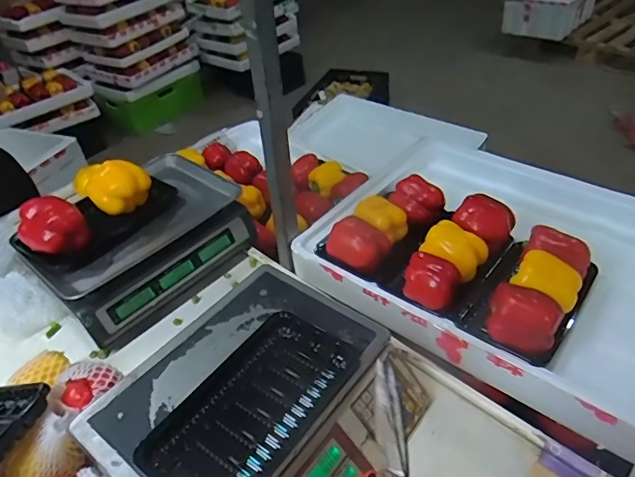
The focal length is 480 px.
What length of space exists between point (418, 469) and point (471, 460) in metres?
0.066

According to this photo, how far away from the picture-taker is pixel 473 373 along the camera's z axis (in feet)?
2.158

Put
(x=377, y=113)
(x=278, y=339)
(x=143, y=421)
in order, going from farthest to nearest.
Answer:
(x=377, y=113) > (x=278, y=339) > (x=143, y=421)

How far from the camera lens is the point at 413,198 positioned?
32.72 inches

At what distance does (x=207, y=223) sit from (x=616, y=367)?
646 millimetres

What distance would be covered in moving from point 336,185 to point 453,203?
284 mm

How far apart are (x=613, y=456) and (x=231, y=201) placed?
2.161 feet

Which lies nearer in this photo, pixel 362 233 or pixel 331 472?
pixel 331 472

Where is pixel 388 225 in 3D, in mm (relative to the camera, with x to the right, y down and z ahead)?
(118, -21, 802)

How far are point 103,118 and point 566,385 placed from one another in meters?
2.640

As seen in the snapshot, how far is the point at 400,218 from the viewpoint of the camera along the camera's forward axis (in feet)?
2.657

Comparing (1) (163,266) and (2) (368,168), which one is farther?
(2) (368,168)

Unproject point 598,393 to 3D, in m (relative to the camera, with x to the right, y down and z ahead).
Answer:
(0.338, 0.186, 0.571)

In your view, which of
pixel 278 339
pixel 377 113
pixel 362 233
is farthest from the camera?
pixel 377 113

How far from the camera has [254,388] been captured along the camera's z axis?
0.571m

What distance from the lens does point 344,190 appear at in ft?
3.678

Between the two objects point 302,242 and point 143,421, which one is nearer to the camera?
point 143,421

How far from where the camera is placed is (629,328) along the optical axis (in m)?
0.681

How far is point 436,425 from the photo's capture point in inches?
24.21

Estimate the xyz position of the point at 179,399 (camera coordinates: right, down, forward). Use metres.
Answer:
(-0.163, 0.189, 0.571)

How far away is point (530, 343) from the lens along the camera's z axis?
604 millimetres

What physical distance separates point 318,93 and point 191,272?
205.2 cm

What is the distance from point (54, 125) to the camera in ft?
8.223
